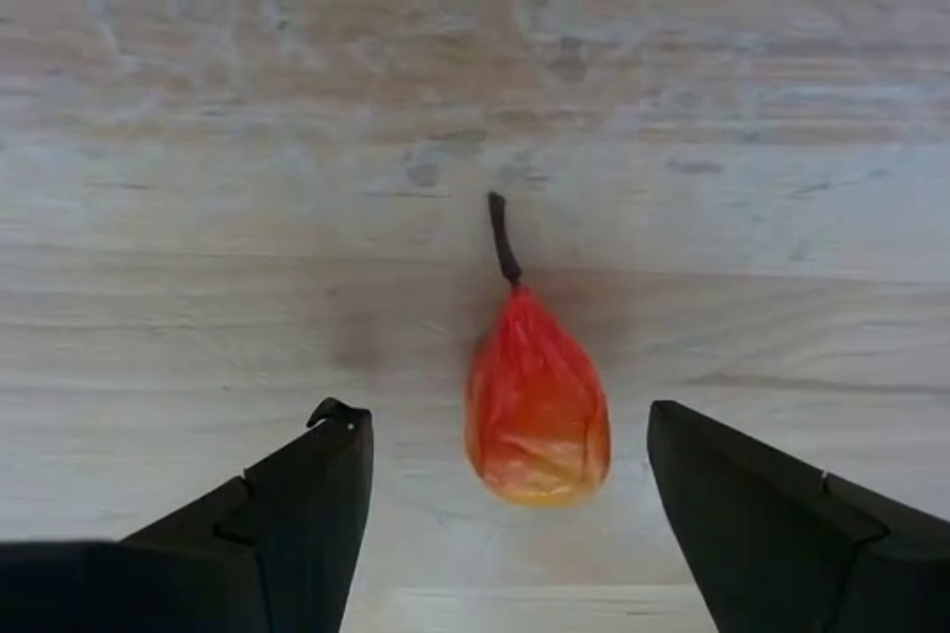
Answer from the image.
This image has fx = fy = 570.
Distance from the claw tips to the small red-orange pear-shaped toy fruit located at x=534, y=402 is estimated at 20 millimetres.
